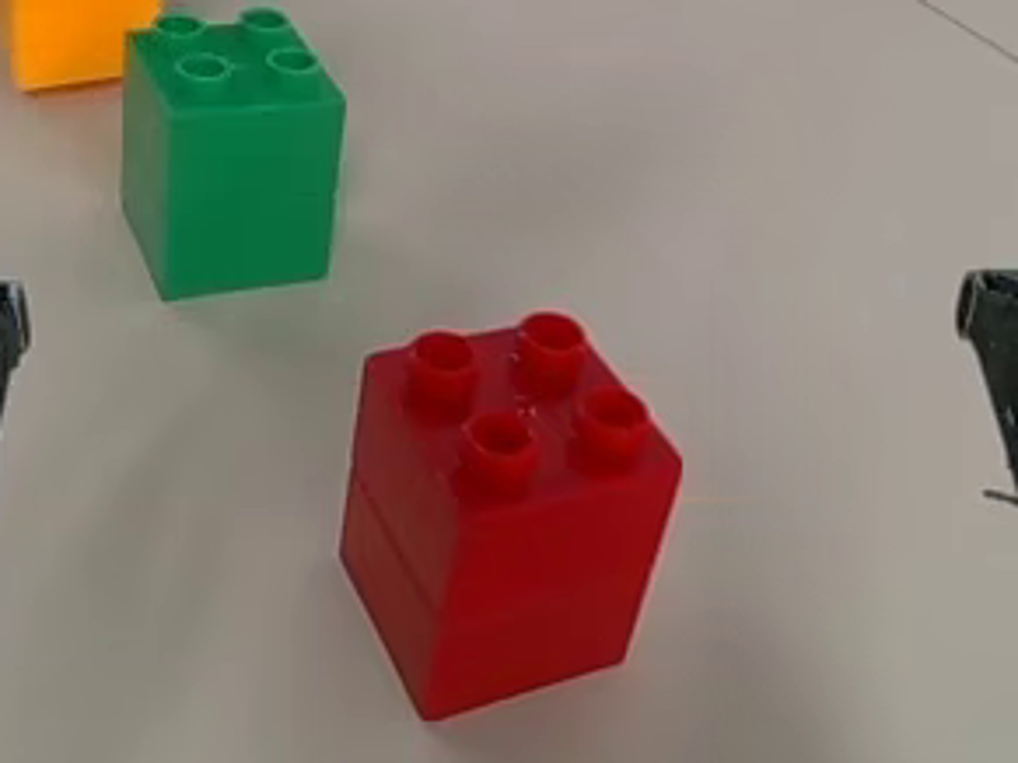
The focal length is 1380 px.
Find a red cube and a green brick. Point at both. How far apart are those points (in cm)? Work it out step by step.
Red cube: pixel (515, 477), depth ≈ 16.4 cm
Green brick: pixel (236, 113), depth ≈ 23.1 cm
Offset across the image ≈ 6.4 cm
Depth offset = 23.1 - 16.4 = 6.7 cm
Total distance = sqrt(offset across the image^2 + depth offset^2) = sqrt(6.4^2 + 6.7^2) = 9.3 cm
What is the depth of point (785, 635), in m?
0.196
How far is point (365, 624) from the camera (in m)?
0.191
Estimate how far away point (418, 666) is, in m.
0.178
